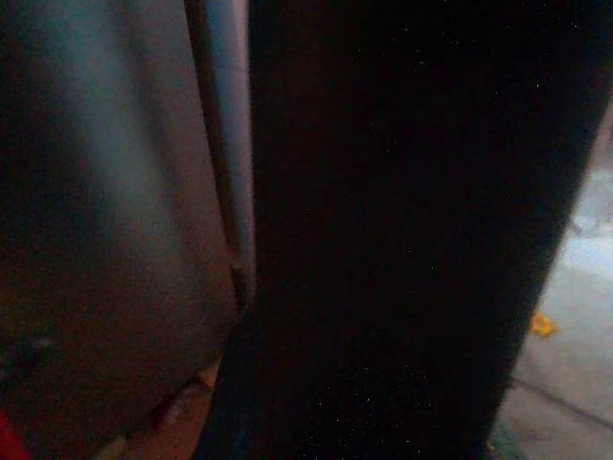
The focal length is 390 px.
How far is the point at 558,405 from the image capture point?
90.6cm

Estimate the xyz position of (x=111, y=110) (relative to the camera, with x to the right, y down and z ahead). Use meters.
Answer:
(-0.278, -0.166, 0.549)

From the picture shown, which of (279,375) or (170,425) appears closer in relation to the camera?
(279,375)

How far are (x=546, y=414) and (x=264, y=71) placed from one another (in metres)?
1.101

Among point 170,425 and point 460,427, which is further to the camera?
point 170,425

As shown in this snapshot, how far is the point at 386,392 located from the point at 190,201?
0.689 metres

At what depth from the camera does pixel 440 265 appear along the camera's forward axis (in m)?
0.053

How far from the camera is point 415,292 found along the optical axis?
55 mm

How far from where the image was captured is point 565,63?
45mm

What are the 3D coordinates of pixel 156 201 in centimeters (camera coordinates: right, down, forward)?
(-25.4, -4.4, 65.4)

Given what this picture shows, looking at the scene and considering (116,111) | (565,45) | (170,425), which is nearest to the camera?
(565,45)

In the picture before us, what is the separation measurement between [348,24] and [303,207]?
0.90 inches

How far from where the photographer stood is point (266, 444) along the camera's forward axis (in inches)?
2.44

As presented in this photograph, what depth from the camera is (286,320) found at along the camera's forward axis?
0.188 ft

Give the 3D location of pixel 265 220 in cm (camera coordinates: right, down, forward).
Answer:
(-0.6, -0.1, 5.2)

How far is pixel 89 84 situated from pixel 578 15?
0.596 metres

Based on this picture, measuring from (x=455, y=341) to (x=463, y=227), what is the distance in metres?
0.018

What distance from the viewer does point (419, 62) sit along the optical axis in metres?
0.046

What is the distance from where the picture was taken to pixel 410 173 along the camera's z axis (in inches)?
1.93

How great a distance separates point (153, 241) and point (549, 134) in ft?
2.285

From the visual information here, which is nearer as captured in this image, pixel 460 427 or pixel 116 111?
pixel 460 427

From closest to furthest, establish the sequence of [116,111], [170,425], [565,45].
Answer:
1. [565,45]
2. [116,111]
3. [170,425]

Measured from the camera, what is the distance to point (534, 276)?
0.055 meters
